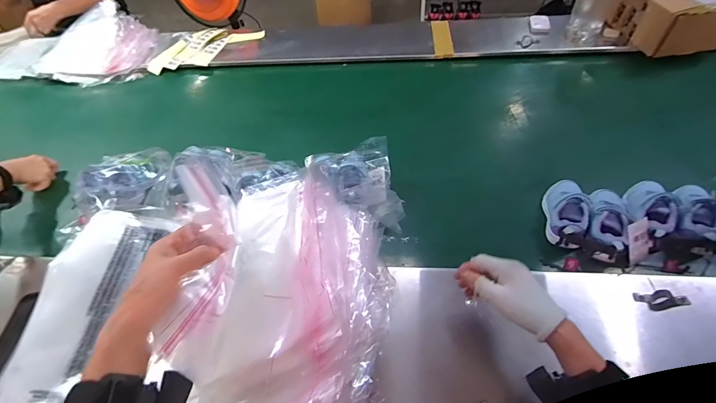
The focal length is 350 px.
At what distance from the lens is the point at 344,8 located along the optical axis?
2.517 meters

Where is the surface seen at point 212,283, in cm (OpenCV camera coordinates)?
(-15.0, 8.5, 36.7)

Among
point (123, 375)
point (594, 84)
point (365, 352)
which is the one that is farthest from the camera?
point (594, 84)

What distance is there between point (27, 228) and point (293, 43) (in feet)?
3.032

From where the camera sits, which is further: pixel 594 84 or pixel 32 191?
pixel 594 84

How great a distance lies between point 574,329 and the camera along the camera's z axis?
0.435 metres

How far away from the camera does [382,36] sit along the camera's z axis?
1182 millimetres

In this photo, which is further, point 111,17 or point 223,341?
point 111,17

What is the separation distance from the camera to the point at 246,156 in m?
0.823

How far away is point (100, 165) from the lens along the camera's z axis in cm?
78.9

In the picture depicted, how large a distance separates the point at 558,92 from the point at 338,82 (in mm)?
708

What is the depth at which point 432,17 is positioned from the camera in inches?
95.91

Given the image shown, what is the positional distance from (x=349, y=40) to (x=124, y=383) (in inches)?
45.85

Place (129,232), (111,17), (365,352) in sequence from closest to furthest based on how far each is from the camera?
1. (365,352)
2. (129,232)
3. (111,17)

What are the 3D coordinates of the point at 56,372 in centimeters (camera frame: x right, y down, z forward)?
(-35.6, 20.2, 41.9)

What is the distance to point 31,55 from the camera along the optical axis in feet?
3.960

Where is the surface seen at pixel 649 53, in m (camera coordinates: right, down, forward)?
(0.861, -0.435, 1.046)

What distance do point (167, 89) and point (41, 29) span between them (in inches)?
26.69

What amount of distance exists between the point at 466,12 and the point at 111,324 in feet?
8.766

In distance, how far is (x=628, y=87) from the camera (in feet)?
3.565

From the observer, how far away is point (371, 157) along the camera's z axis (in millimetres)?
756

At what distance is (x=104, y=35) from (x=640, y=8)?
5.647ft

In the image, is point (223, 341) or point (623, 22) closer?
point (223, 341)
